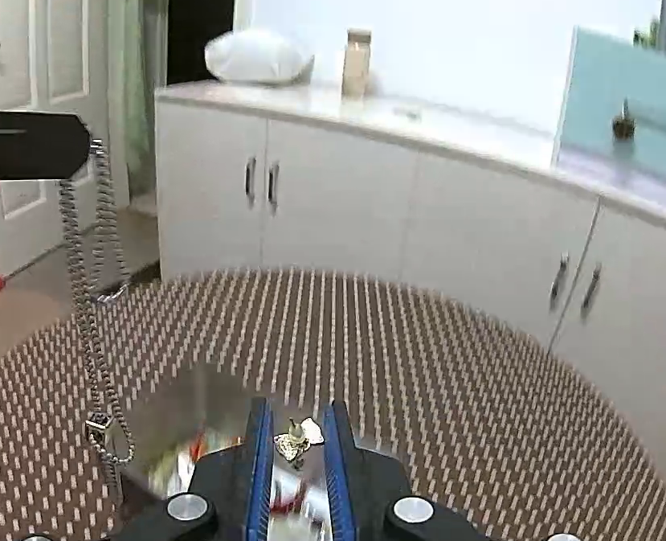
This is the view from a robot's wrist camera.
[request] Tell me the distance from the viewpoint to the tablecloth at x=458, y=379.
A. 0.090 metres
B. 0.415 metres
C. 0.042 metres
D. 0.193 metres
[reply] B.
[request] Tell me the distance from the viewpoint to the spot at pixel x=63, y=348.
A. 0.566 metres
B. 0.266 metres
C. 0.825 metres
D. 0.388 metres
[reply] D.
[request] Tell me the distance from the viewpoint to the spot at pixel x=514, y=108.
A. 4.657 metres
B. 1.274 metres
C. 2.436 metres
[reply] B.
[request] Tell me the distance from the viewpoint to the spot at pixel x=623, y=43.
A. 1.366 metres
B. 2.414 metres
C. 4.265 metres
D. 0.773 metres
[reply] D.
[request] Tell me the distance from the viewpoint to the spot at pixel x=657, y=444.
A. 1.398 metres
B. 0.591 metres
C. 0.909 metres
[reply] C.
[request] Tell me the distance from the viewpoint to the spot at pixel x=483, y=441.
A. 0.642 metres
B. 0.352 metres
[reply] B.
